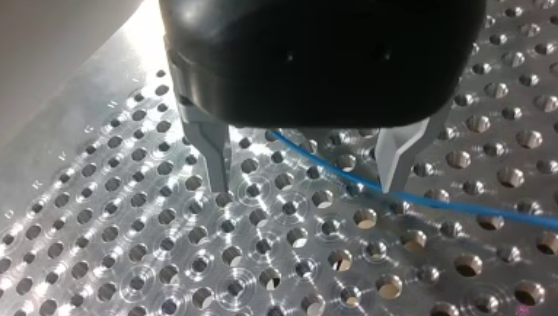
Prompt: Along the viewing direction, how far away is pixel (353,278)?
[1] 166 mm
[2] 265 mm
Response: [1]

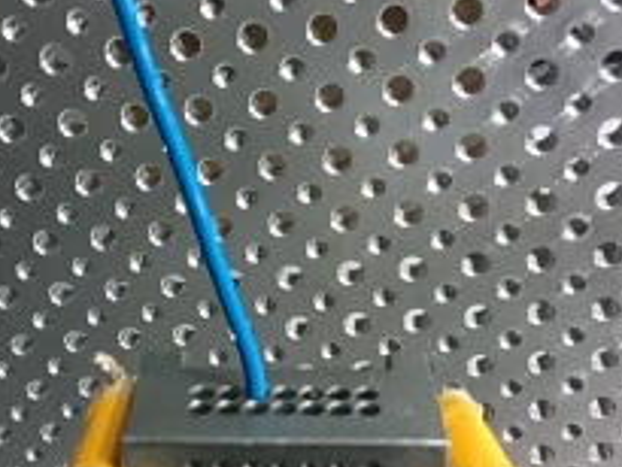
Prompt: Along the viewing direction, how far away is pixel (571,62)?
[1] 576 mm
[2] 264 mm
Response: [2]

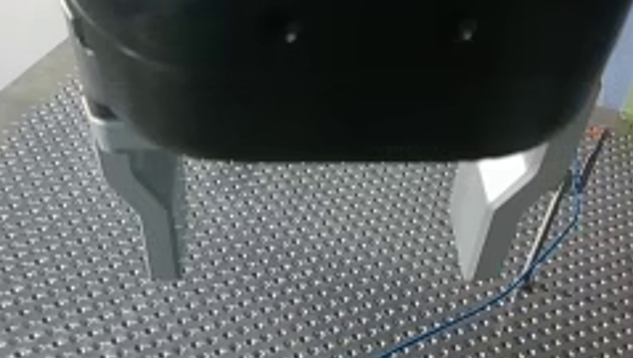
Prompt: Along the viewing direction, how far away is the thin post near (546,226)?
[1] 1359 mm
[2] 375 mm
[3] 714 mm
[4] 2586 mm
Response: [3]

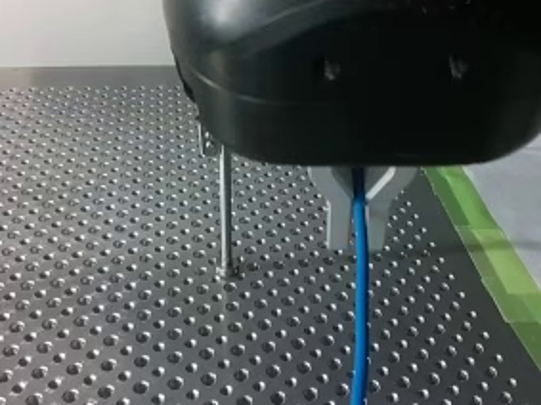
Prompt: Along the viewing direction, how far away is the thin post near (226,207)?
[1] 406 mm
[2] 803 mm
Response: [1]

